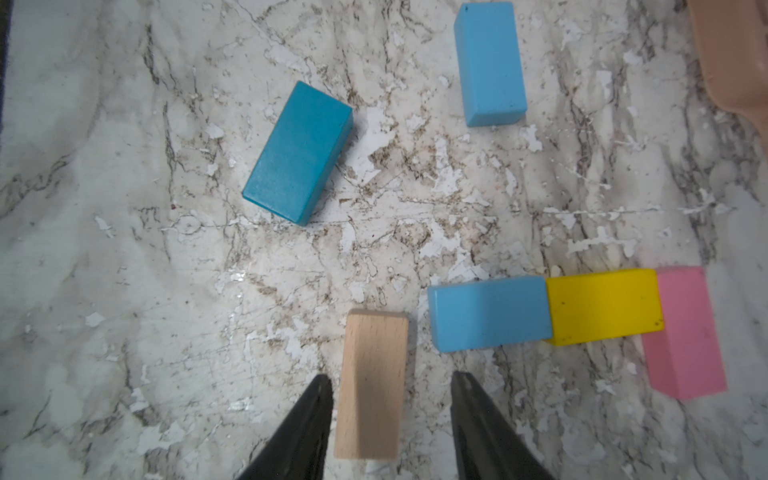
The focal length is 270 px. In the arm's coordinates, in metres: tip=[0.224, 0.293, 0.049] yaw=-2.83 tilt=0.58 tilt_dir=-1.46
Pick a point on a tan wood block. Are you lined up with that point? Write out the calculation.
Tan wood block: at (372, 389)
Spot straight below the gripper: (379, 362)
Gap right in the picture ≈ -0.003 m
Gap up in the picture ≈ -0.010 m
Picture right, in the arm's axes = (cos(yaw), sin(yaw)) = (cos(-2.83), sin(-2.83)) = (-0.952, -0.307)
Picture up, in the arm's axes = (-sin(yaw), cos(yaw)) = (0.307, -0.952)
Move = gap right × picture right + gap up × picture up = -0.003 × (-0.952, -0.307) + (-0.010) × (0.307, -0.952) = (0.000, 0.010) m
Goal = tip + move = (0.224, 0.293) + (0.000, 0.010) = (0.224, 0.303) m
Distance to move = √(0.000² + 0.010²) = 0.010 m
Lined up (within 0.02 m)? 0.010 < 0.02, so yes
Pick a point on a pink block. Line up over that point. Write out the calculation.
Pink block: at (684, 359)
Spot straight below the gripper: (379, 362)
Gap right in the picture ≈ 0.156 m
Gap up in the picture ≈ -0.001 m
Picture right, in the arm's axes = (cos(yaw), sin(yaw)) = (cos(-2.83), sin(-2.83)) = (-0.952, -0.307)
Picture up, in the arm's axes = (-sin(yaw), cos(yaw)) = (0.307, -0.952)
Move = gap right × picture right + gap up × picture up = 0.156 × (-0.952, -0.307) + (-0.001) × (0.307, -0.952) = (-0.149, -0.047) m
Goal = tip + move = (0.224, 0.293) + (-0.149, -0.047) = (0.075, 0.246) m
Distance to move = √((-0.149)² + (-0.047)²) = 0.156 m
Lined up already (within 0.02 m)? 0.156 ≥ 0.02, so no
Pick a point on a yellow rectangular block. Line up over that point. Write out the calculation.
Yellow rectangular block: at (601, 305)
Spot straight below the gripper: (379, 362)
Gap right in the picture ≈ 0.112 m
Gap up in the picture ≈ 0.024 m
Picture right, in the arm's axes = (cos(yaw), sin(yaw)) = (cos(-2.83), sin(-2.83)) = (-0.952, -0.307)
Picture up, in the arm's axes = (-sin(yaw), cos(yaw)) = (0.307, -0.952)
Move = gap right × picture right + gap up × picture up = 0.112 × (-0.952, -0.307) + 0.024 × (0.307, -0.952) = (-0.099, -0.057) m
Goal = tip + move = (0.224, 0.293) + (-0.099, -0.057) = (0.125, 0.236) m
Distance to move = √((-0.099)² + (-0.057)²) = 0.114 m
Lined up already (within 0.02 m)? 0.114 ≥ 0.02, so no
